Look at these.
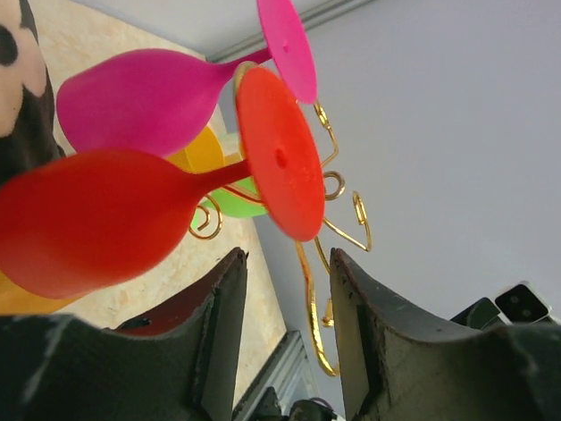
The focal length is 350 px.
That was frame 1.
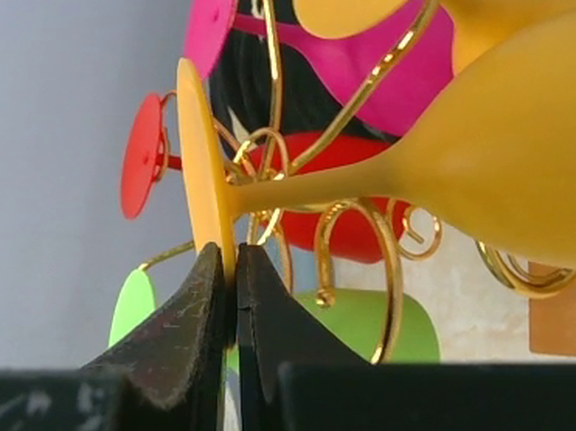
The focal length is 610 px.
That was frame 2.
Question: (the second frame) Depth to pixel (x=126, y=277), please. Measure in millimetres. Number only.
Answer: 887

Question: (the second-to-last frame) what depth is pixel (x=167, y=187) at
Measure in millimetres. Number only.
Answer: 166

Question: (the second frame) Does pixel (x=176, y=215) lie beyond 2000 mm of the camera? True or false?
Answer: False.

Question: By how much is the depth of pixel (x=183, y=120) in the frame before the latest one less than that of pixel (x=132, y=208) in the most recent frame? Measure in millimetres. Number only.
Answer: 114

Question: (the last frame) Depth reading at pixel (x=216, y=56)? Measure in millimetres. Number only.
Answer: 279

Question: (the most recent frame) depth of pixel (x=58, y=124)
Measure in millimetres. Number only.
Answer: 820

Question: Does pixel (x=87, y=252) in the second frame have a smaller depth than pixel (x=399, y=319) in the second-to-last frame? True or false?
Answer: False.

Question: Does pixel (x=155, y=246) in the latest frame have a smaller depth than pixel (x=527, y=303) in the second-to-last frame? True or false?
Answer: False.

